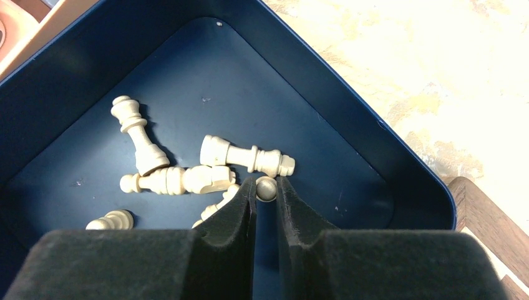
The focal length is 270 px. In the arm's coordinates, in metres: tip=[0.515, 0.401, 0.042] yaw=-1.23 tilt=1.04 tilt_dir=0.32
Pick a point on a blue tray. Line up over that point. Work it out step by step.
Blue tray: pixel (249, 80)
Spot straight below the gripper: (265, 183)
Gap right in the picture ≈ -0.010 m
Gap up in the picture ≈ 0.066 m
Picture right, in the arm's axes = (cos(yaw), sin(yaw)) = (cos(-1.23), sin(-1.23)) = (0.334, -0.942)
Picture up, in the arm's axes = (-sin(yaw), cos(yaw)) = (0.942, 0.334)
Move = gap right × picture right + gap up × picture up = -0.010 × (0.334, -0.942) + 0.066 × (0.942, 0.334) = (0.059, 0.031) m
New position = tip + move = (0.515, 0.401) + (0.059, 0.031) = (0.574, 0.432) m
Distance to move = √(0.059² + 0.031²) = 0.067 m
Lined up already (within 0.02 m)? 0.067 ≥ 0.02, so no
